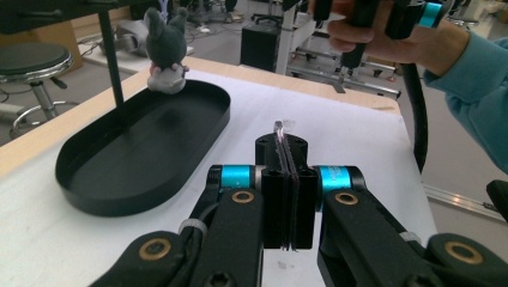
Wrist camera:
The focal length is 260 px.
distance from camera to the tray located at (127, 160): 344mm.
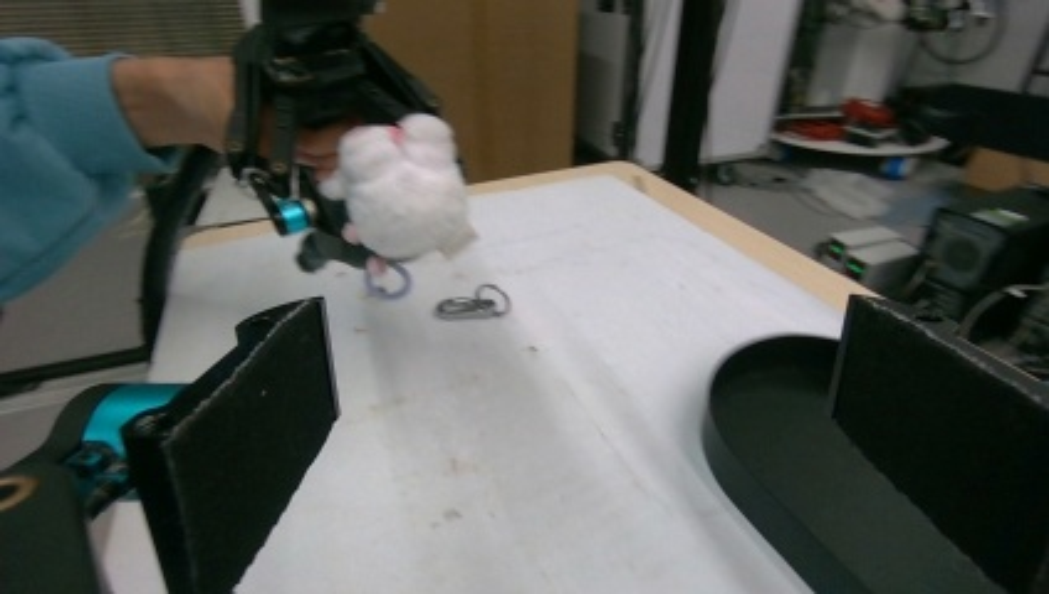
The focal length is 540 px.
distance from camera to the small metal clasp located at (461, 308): 440mm.
